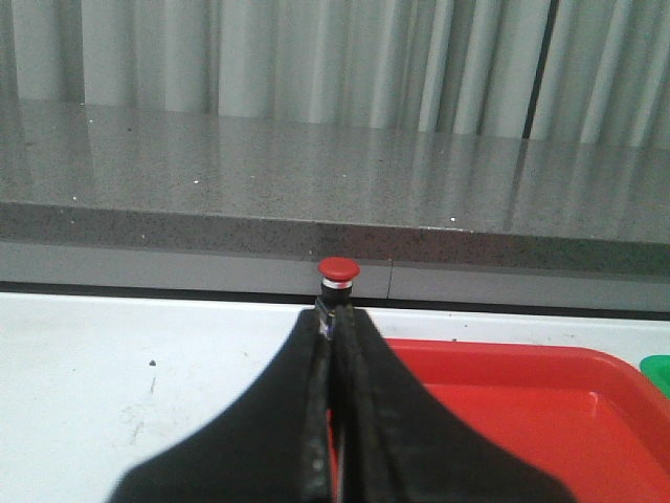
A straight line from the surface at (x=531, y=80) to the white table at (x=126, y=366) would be 1032 mm long.
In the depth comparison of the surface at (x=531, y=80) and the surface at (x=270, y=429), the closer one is the surface at (x=270, y=429).
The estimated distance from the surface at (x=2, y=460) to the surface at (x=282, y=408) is 344 mm.
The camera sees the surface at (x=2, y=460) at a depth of 327 mm.
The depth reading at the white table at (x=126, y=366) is 428 mm.
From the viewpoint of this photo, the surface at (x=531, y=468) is 62 mm away.
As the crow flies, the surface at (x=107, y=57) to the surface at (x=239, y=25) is 267 mm.
